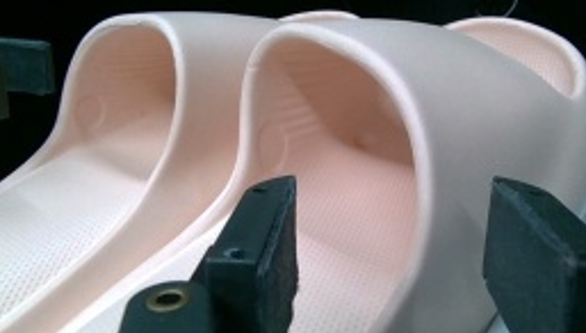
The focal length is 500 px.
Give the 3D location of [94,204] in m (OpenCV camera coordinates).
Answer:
(-0.076, 0.015, 0.200)

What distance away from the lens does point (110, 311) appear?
5.94 inches

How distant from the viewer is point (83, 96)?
0.236m

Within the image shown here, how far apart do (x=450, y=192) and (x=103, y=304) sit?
108 mm

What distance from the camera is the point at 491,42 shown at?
21.9 centimetres

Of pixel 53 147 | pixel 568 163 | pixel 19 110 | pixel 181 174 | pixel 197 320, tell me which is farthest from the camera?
pixel 19 110

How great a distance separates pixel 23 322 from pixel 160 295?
0.118m

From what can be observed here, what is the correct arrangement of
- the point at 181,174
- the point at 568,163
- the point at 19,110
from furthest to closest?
the point at 19,110 > the point at 181,174 > the point at 568,163

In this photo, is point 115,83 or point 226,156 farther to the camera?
point 115,83

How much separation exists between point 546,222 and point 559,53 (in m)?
0.143

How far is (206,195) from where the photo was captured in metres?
0.196

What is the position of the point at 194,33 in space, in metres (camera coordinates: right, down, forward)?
(-0.035, -0.049, 0.188)

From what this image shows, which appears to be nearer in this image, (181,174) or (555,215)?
(555,215)

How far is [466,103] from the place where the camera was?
5.22 inches

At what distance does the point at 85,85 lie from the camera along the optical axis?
9.21 inches

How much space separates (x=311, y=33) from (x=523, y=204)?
85 mm

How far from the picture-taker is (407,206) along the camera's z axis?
0.171 m

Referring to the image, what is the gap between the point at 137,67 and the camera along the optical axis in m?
0.241

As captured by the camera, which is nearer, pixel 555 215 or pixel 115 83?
pixel 555 215

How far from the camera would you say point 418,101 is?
12.1 cm

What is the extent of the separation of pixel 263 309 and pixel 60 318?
119 millimetres

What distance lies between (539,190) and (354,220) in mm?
85

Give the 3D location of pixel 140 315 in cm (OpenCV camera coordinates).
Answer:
(-1.9, 1.9, 6.4)
